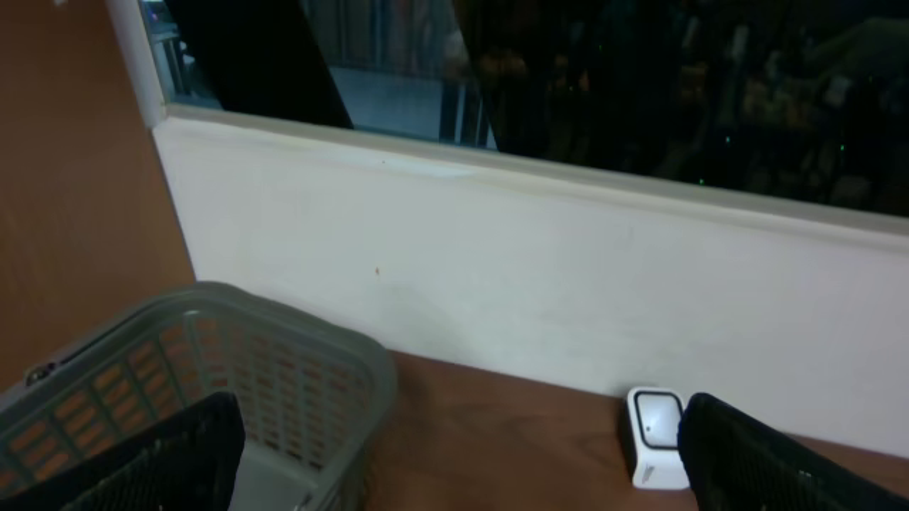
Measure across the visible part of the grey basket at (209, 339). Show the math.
Actual size ≈ 31.1 cm
Edges: (29, 386), (390, 405)
Apparent size = sqrt((390 - 29)^2 + (405 - 386)^2) = 361 px
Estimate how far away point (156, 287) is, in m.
0.75
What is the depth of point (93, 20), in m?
0.59
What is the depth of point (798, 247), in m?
0.58
